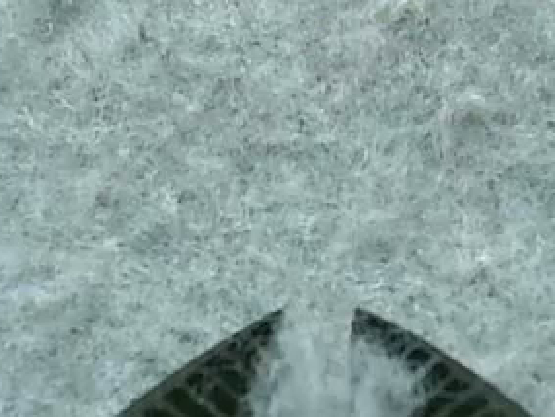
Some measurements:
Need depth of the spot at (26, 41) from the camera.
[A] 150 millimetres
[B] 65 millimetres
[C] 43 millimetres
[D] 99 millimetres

[A]

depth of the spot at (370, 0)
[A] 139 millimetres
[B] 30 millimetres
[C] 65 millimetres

[A]

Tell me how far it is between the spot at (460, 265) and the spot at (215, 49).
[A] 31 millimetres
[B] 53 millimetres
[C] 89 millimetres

[B]

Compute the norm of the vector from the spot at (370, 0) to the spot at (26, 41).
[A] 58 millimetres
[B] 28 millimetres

[A]

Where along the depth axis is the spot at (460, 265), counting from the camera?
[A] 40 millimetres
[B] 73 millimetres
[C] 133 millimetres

[C]

